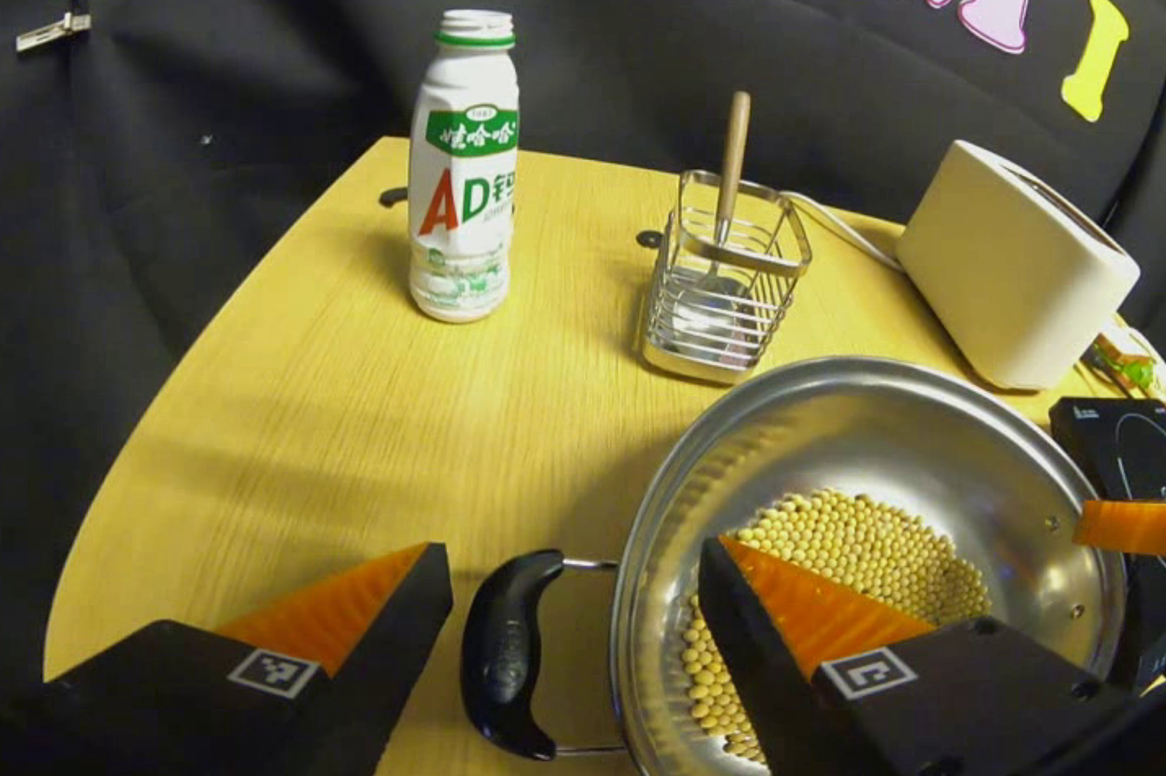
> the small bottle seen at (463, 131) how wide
5.4 cm, roughly.
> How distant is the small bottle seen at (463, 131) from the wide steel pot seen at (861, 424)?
About 26.2 cm, straight-line.
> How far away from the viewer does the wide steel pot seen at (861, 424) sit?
The wide steel pot seen at (861, 424) sits about 23.4 cm away.
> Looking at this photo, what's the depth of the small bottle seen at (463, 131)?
It's 23.6 cm away.
